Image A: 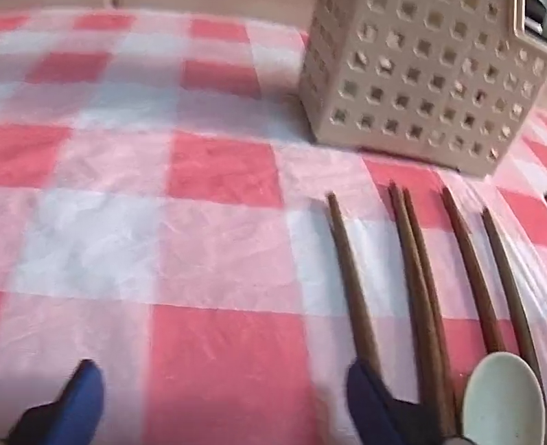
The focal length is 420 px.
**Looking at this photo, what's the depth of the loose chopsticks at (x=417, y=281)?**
179 millimeters

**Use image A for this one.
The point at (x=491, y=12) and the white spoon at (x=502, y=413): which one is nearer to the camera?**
the white spoon at (x=502, y=413)

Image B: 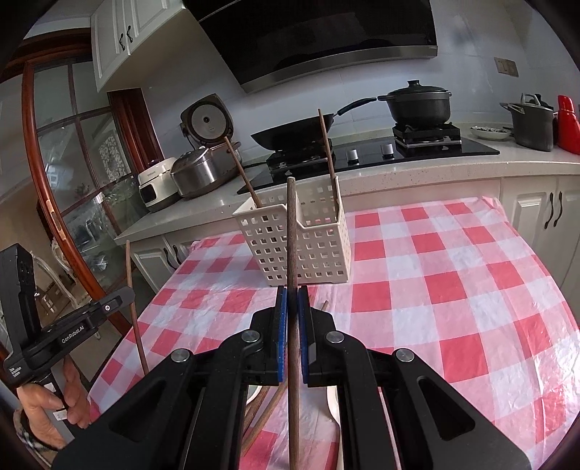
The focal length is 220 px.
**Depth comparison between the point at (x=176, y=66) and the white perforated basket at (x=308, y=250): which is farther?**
the point at (x=176, y=66)

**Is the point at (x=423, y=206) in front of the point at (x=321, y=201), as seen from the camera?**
no

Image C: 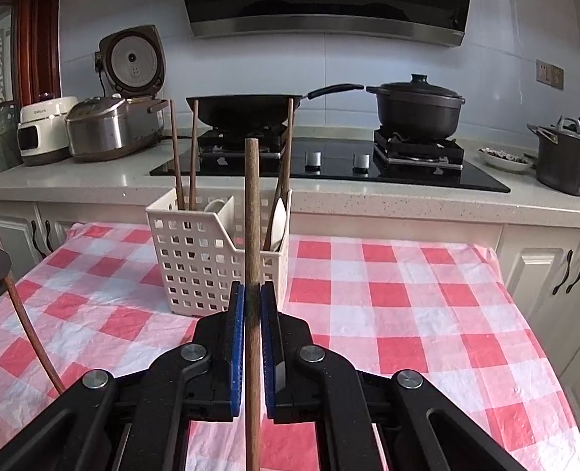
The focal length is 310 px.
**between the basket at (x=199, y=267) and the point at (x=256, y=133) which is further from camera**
the point at (x=256, y=133)

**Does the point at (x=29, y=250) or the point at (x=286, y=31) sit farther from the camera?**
the point at (x=286, y=31)

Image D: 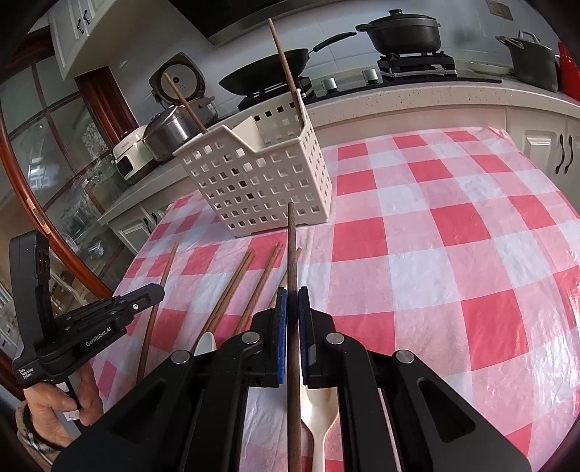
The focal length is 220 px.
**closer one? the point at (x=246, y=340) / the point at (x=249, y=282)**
the point at (x=246, y=340)

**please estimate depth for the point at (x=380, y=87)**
360 millimeters

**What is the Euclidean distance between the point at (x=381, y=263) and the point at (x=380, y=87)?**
389 millimeters

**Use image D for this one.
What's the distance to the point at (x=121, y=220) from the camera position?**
770 millimeters

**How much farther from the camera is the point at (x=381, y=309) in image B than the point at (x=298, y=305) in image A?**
110 millimeters

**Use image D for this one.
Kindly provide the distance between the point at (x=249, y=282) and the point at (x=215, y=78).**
1049 millimeters

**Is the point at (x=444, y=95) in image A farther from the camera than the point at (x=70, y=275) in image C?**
no

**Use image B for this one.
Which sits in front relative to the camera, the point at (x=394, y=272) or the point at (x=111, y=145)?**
the point at (x=394, y=272)

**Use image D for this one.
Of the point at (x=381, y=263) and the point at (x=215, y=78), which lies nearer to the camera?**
the point at (x=381, y=263)

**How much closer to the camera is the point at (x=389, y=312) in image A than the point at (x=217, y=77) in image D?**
647 millimeters

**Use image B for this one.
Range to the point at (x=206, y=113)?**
916 millimeters

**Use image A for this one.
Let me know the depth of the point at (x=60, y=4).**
369 millimeters

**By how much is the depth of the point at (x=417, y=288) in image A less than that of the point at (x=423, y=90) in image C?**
442 millimeters

